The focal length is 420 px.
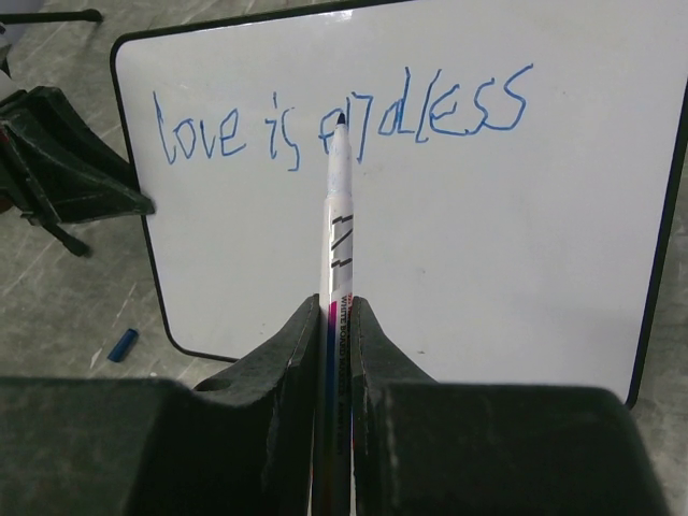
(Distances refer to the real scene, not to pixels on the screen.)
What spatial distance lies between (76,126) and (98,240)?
0.722 ft

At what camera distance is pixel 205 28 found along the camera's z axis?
325 mm

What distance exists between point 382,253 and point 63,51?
2.313 ft

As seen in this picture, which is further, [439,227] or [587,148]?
[439,227]

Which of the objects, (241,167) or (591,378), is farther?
(241,167)

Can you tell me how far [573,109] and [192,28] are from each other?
0.28 metres

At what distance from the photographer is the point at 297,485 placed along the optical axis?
0.287 feet

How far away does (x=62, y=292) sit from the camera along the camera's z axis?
534 millimetres

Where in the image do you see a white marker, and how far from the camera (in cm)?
[335, 215], 13.5 cm

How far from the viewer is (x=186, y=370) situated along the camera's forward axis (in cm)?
45.3

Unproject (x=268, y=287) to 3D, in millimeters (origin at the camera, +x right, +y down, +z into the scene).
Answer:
(-75, 28, 373)

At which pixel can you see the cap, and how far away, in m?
(122, 346), 0.475 m

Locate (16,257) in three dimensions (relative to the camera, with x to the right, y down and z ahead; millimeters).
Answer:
(-465, 2, 577)

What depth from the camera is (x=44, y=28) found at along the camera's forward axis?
72.4 cm

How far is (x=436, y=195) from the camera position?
0.30 metres

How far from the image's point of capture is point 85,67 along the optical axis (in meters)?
0.66

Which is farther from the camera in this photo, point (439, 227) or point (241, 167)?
point (241, 167)

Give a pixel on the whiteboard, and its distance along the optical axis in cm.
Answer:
[484,270], 30.4 cm

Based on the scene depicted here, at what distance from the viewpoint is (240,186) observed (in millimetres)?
354

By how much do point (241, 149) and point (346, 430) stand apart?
0.28 m
